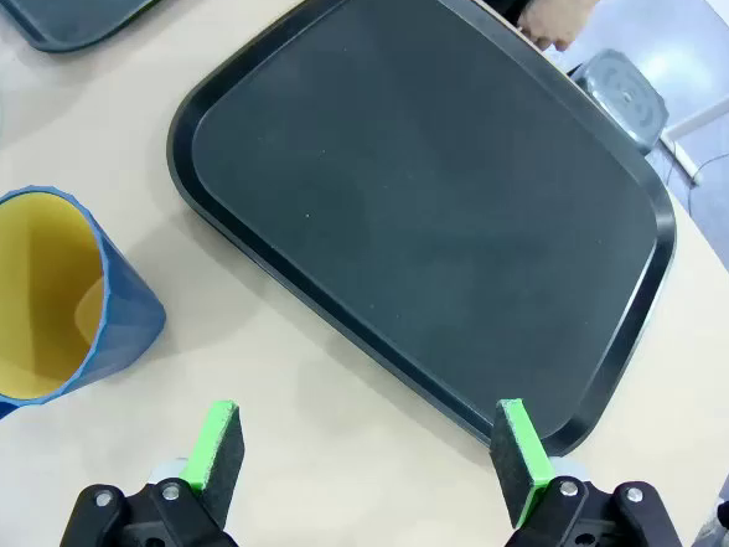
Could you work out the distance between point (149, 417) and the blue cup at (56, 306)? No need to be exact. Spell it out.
Eight centimetres.
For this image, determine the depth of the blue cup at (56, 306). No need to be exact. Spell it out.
Twenty centimetres.
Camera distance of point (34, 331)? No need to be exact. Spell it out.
Eighteen centimetres.
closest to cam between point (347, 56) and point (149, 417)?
Point (149, 417).
